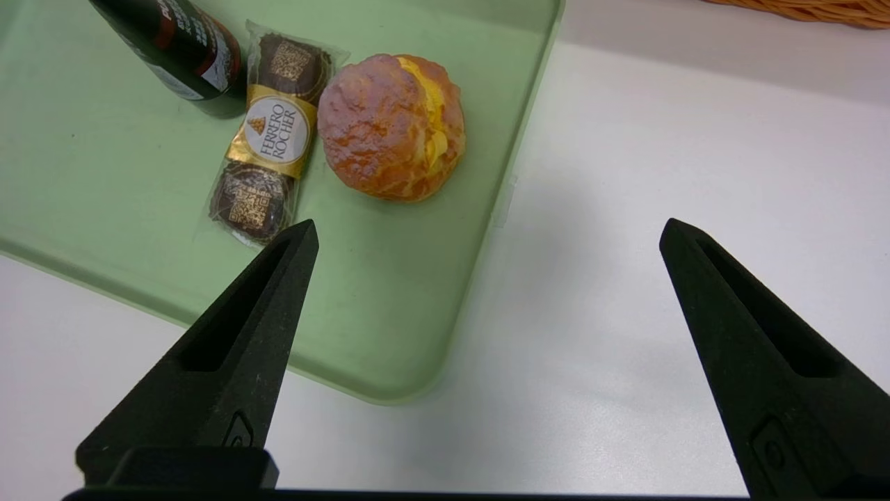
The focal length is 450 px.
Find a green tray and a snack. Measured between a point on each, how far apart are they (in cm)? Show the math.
Green tray: pixel (112, 150), depth ≈ 29.4 cm
Snack: pixel (391, 115), depth ≈ 20.7 cm
Gap in the image plane ≈ 19.4 cm
Depth gap = 29.4 − 20.7 = 8.7 cm
Total distance = √(gap in the image plane² + depth gap²) = √(19.4² + 8.7²) = 21.3 cm
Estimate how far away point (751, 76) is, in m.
0.244
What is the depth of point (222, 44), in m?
0.242
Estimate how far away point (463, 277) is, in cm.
24.7
